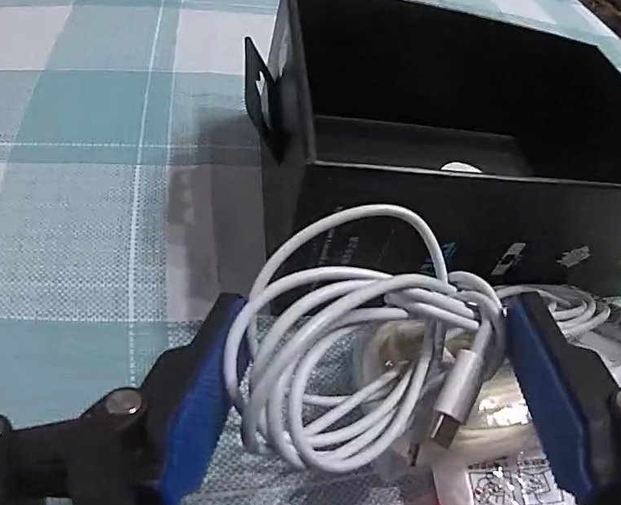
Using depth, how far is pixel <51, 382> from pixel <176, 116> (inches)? 5.5 in.
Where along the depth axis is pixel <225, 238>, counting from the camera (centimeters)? 19.4 cm.
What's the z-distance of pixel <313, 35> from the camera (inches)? 8.1 in.
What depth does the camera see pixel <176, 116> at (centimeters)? 23.1 cm.
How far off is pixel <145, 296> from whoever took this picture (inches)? 6.7 in.
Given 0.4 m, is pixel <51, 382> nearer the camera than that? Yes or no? Yes.
